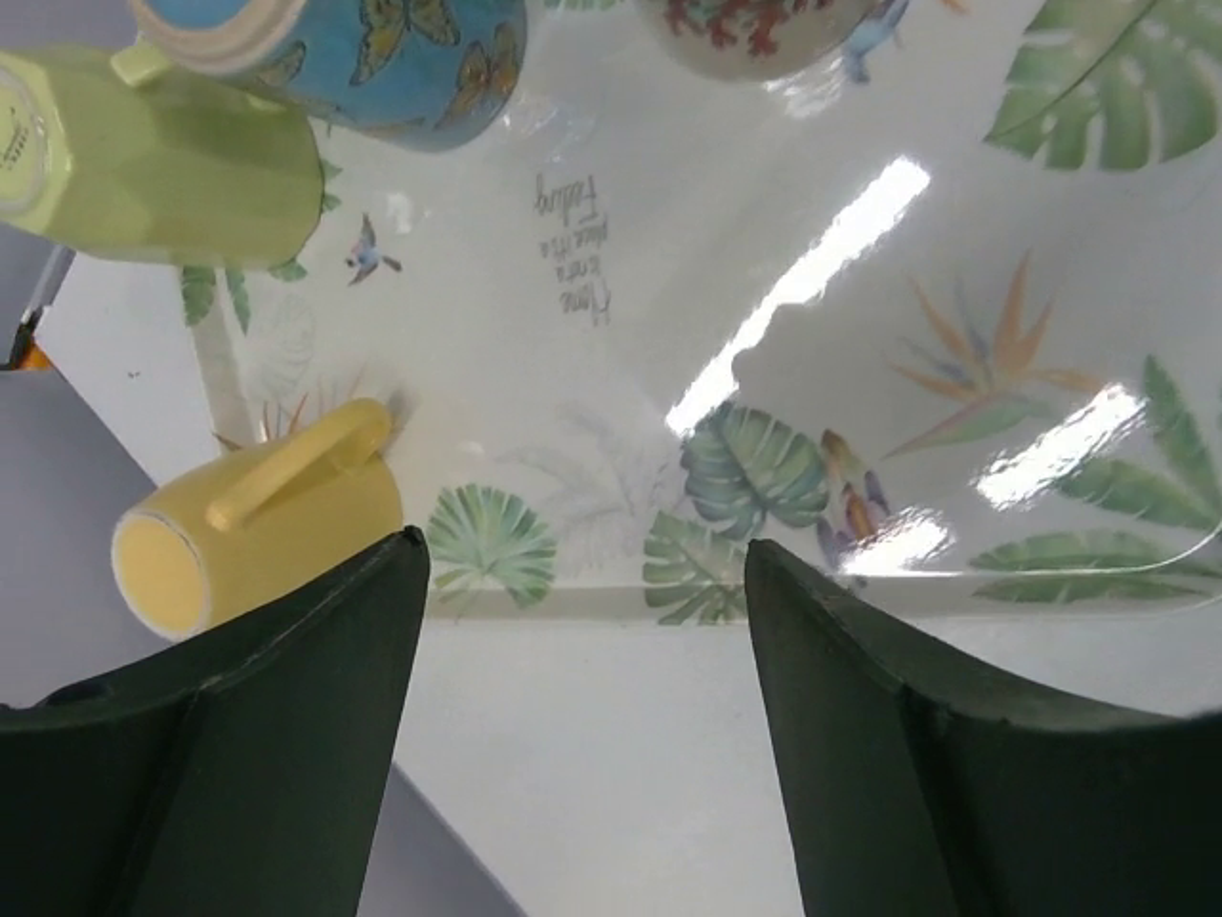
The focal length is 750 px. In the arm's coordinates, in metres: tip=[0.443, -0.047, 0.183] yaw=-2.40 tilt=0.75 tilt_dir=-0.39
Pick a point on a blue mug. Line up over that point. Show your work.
Blue mug: pixel (417, 75)
Spot straight below the gripper: (753, 424)
Error right in the picture ≈ -0.109 m
Error up in the picture ≈ 0.123 m
Picture right, in the arm's axes = (cos(yaw), sin(yaw)) = (cos(-2.40), sin(-2.40)) = (-0.737, -0.675)
Picture up, in the arm's axes = (-sin(yaw), cos(yaw)) = (0.675, -0.737)
Move = error right · picture right + error up · picture up = -0.109 · (-0.737, -0.675) + 0.123 · (0.675, -0.737) = (0.163, -0.017) m
Target = tip + move = (0.443, -0.047) + (0.163, -0.017) = (0.606, -0.064) m
Distance to move = √(0.163² + (-0.017)²) = 0.164 m
Already lined up (within 0.02 m)? 0.164 ≥ 0.02, so no
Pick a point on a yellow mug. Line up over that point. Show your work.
Yellow mug: pixel (260, 520)
Spot straight below the gripper: (753, 424)
Error right in the picture ≈ -0.179 m
Error up in the picture ≈ -0.039 m
Picture right, in the arm's axes = (cos(yaw), sin(yaw)) = (cos(-2.40), sin(-2.40)) = (-0.737, -0.675)
Picture up, in the arm's axes = (-sin(yaw), cos(yaw)) = (0.675, -0.737)
Move = error right · picture right + error up · picture up = -0.179 · (-0.737, -0.675) + (-0.039) · (0.675, -0.737) = (0.106, 0.150) m
Target = tip + move = (0.443, -0.047) + (0.106, 0.150) = (0.549, 0.103) m
Distance to move = √(0.106² + 0.150²) = 0.184 m
Already lined up (within 0.02 m)? 0.184 ≥ 0.02, so no
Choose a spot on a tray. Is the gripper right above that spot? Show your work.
Tray: pixel (871, 310)
Spot straight below the gripper: (753, 424)
Error right in the picture ≈ 0.040 m
Error up in the picture ≈ 0.046 m
Picture right, in the arm's axes = (cos(yaw), sin(yaw)) = (cos(-2.40), sin(-2.40)) = (-0.737, -0.675)
Picture up, in the arm's axes = (-sin(yaw), cos(yaw)) = (0.675, -0.737)
Move = error right · picture right + error up · picture up = 0.040 · (-0.737, -0.675) + 0.046 · (0.675, -0.737) = (0.002, -0.061) m
Target = tip + move = (0.443, -0.047) + (0.002, -0.061) = (0.445, -0.108) m
Distance to move = √(0.002² + (-0.061)²) = 0.061 m
Lined up (within 0.02 m)? 0.061 ≥ 0.02, so no
